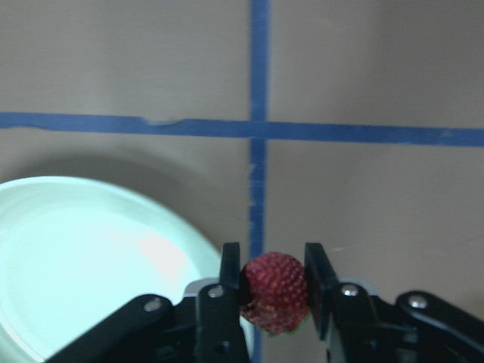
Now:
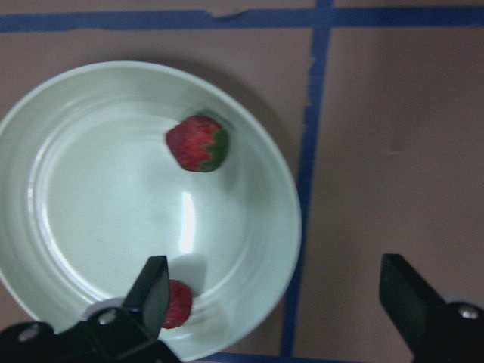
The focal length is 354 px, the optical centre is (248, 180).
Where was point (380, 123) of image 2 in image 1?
[317, 224]
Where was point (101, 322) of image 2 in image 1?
on the gripper
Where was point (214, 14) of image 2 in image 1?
[151, 121]
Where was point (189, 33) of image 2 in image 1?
[128, 137]
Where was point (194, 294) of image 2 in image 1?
out of view
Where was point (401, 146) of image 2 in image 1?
[337, 244]
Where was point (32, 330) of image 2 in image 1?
on the gripper
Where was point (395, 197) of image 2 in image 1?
hidden
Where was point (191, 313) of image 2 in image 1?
out of view
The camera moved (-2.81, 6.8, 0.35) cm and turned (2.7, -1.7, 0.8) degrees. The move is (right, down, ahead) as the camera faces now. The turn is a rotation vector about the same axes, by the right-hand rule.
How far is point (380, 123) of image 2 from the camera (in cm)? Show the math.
Match in image 1: (317, 224)
Lens distortion: small
Without the rotation = (317, 224) rotated by (-2.7, 1.7, -0.8) degrees = (329, 240)
Parallax in y = 240 − 123 = 117 px
Pixels from centre = 240 − 180 = 60 px
Depth = (focal length × move down − pixels from centre × move ahead) / parallax = (354 × 6.8 − 60 × 0.35) / 117 = (2407.2 − 21) / 117 = 2386.2 / 117 = 20.4 cm
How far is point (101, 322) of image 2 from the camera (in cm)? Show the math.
Match in image 1: it moves with the camera, so can't triangulate
Depth ≈ 9.6 cm
